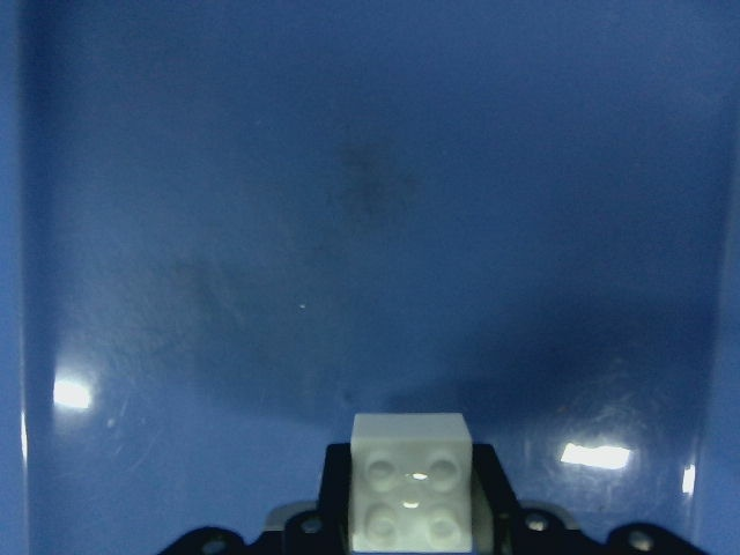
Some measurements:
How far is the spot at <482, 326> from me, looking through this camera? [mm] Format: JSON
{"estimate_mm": 165}
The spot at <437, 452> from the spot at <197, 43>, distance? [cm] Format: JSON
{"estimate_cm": 14.0}
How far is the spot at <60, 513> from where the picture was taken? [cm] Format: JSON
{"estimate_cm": 18.2}
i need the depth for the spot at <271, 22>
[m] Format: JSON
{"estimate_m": 0.162}
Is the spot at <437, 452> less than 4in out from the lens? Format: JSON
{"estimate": false}
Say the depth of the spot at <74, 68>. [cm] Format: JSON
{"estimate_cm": 16.7}
